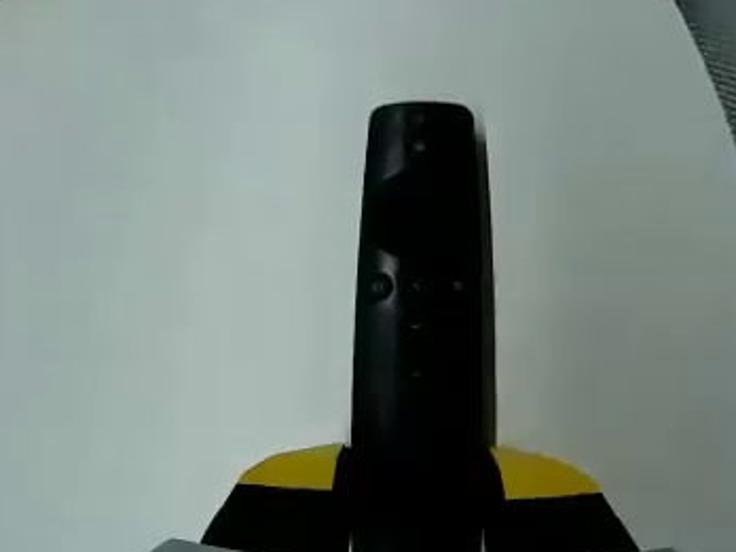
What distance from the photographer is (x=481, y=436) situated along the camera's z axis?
0.115 metres

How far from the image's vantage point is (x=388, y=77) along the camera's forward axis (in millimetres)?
174

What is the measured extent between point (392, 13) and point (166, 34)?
132mm

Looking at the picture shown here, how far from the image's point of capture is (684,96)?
0.150m

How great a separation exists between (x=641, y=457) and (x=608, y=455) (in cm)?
1.3

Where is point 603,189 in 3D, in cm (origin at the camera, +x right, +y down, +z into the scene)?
(8.6, -3.1, 14.6)

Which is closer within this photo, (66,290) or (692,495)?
(692,495)

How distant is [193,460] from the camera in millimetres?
144

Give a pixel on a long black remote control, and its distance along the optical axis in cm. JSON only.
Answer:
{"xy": [419, 318], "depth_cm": 12.7}

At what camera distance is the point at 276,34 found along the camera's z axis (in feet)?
0.634

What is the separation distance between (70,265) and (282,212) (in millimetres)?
111

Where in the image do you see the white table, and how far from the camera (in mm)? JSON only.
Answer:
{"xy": [189, 149], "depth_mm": 181}

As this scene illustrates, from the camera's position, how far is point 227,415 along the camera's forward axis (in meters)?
0.146

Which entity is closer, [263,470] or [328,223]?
[263,470]

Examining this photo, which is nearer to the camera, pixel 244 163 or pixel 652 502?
pixel 652 502

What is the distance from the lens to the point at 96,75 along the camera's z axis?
213mm

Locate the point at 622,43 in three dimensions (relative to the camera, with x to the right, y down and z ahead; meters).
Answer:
(0.117, -0.107, 0.162)

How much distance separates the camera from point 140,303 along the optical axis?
0.538 ft
